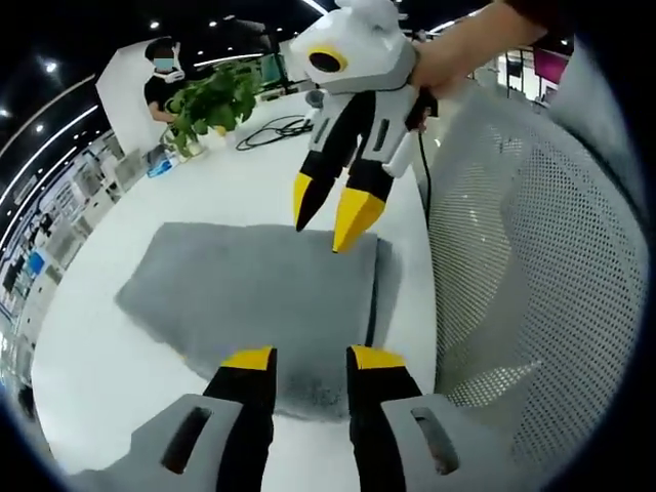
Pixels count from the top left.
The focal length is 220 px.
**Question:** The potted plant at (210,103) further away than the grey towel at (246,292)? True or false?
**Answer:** true

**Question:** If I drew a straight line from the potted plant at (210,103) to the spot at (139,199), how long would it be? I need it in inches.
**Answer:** Around 16.4 in, point to point.

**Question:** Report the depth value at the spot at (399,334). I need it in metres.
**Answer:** The depth is 0.163 m.

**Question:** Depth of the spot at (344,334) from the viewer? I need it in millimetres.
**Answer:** I'd say 163 mm.

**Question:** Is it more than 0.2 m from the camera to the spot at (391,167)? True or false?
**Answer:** false

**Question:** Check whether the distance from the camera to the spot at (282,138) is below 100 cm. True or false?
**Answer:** true

